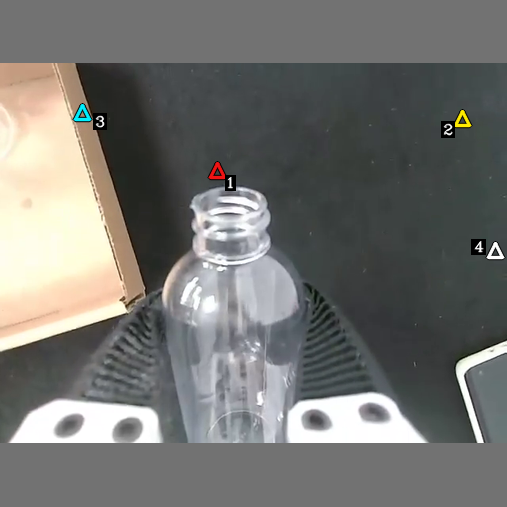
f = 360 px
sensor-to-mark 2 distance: 23.9 centimetres
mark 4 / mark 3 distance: 27.1 centimetres
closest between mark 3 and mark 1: mark 3
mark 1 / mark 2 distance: 16.6 centimetres
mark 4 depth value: 24.4 centimetres
